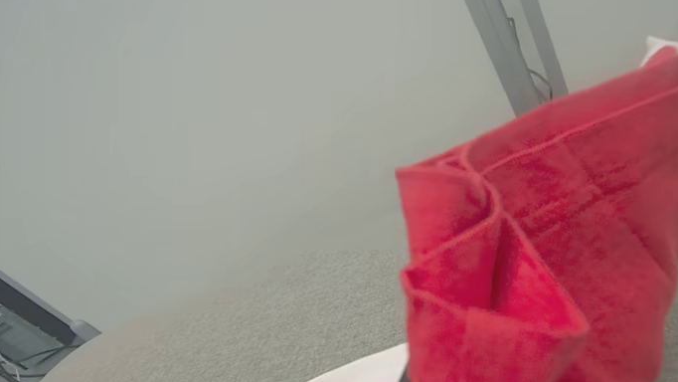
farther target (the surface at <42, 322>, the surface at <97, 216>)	the surface at <42, 322>
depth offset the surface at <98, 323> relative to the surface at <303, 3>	0.439 m
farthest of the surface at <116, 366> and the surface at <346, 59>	the surface at <346, 59>
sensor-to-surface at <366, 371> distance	0.239 m
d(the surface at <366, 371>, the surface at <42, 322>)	1.387 m
